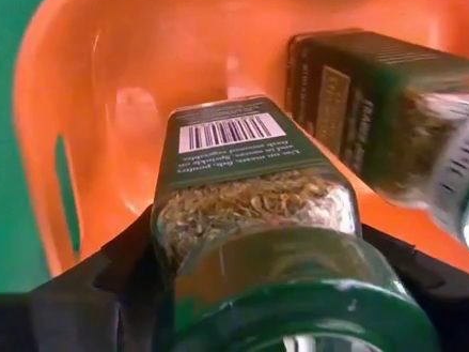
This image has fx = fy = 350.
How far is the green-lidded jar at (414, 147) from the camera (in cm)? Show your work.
Actual span ~ 5.3 cm
Opposite edges: (385, 197), (466, 59)
Span in pixels = sqrt((466 - 385)**2 + (197 - 59)**2) = 160 px
Depth = focal length * actual span / span in pixels = 350 * 5.3 / 160 = 11.6 cm
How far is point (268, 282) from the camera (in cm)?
5.5
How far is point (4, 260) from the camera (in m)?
0.19
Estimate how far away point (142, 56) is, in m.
0.16
